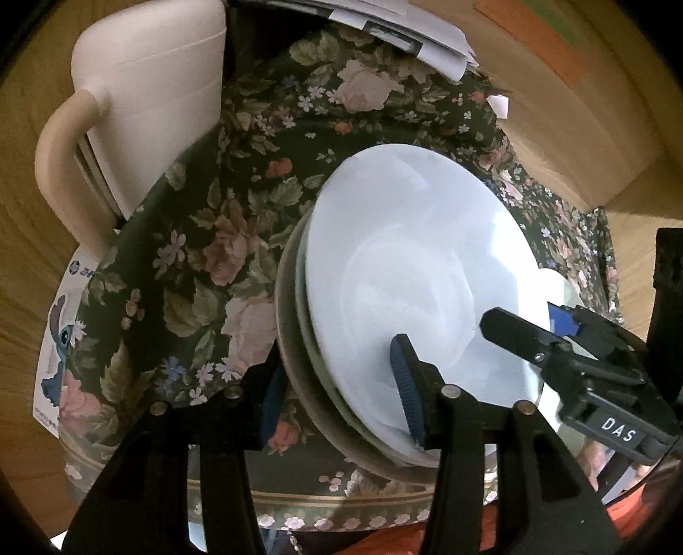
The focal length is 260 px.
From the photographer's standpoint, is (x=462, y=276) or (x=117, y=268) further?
(x=462, y=276)

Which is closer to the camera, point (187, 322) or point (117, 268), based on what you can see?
point (117, 268)

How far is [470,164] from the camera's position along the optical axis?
292 millimetres

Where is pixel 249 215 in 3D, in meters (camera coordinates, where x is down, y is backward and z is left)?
(-0.042, -0.173, 0.064)

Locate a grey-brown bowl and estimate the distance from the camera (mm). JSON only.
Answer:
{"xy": [295, 354], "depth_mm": 85}

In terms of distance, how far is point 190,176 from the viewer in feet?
0.354

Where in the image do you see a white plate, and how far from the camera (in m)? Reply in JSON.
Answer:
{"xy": [410, 273], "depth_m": 0.141}

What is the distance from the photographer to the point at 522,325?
4.17 inches

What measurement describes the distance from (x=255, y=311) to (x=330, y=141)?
0.554ft

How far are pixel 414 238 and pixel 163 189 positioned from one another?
133mm

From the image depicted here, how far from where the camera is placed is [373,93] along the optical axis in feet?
0.646

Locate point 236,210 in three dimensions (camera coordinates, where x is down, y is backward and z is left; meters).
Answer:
(-0.045, -0.168, 0.073)

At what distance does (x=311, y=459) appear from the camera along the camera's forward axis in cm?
11.8

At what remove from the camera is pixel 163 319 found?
4.65 inches

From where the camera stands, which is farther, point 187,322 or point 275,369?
point 187,322

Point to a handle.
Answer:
[58,160]

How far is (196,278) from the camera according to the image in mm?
141

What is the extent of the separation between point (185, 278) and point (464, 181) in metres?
0.169

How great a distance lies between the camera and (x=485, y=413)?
0.065m

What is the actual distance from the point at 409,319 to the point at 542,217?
36.4 cm
